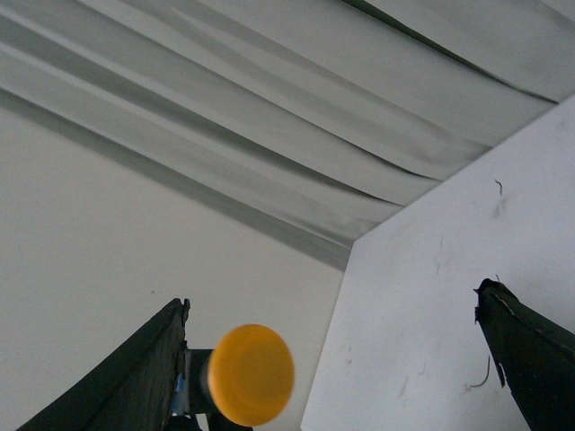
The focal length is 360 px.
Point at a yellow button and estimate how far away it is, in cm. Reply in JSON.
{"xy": [250, 370], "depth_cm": 13.9}
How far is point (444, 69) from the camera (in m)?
0.473
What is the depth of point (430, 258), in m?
0.630
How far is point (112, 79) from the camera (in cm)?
66.5
